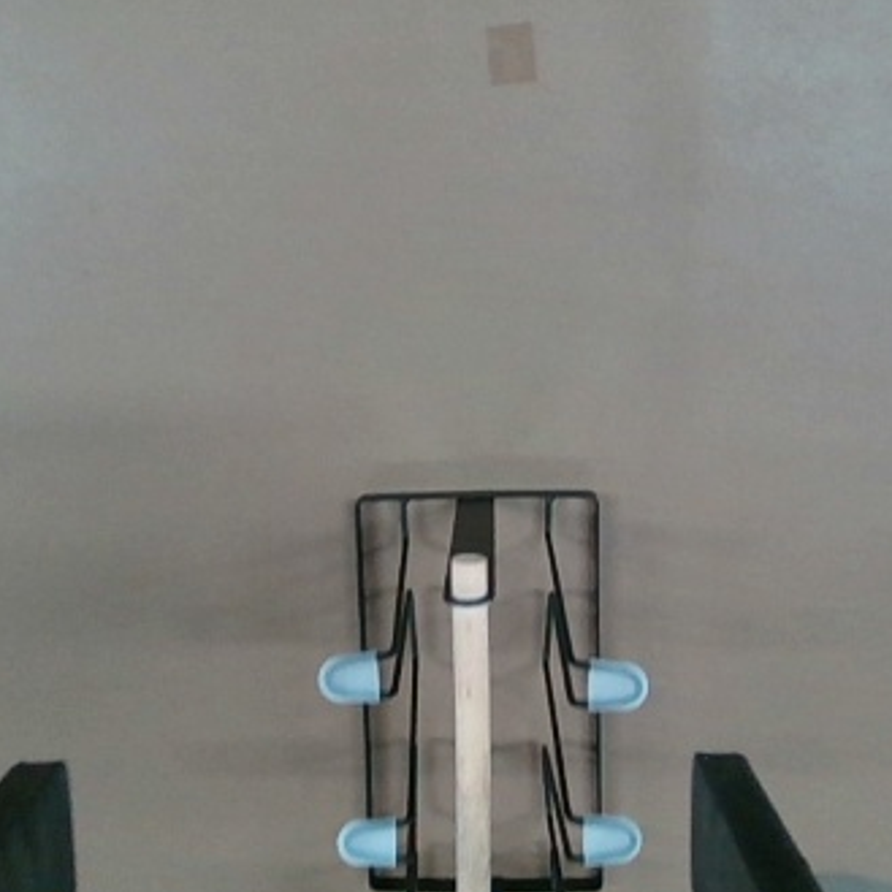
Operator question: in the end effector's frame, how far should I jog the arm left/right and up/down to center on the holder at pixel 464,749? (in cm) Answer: 1.4 to the right, 10.2 down
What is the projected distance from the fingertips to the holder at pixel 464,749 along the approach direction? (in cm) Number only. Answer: 23.4
